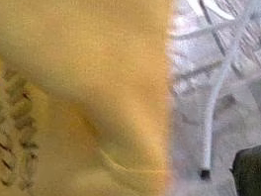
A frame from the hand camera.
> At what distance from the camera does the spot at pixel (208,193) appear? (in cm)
115.4 cm, roughly.
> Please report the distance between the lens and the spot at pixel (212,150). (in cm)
It's roughly 124.5 cm from the lens.
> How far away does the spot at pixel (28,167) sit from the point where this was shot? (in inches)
It's roughly 7.6 in from the lens.
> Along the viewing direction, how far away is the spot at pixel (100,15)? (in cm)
Around 11.8 cm.
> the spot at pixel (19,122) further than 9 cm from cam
Yes
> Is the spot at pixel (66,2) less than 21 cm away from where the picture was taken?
Yes
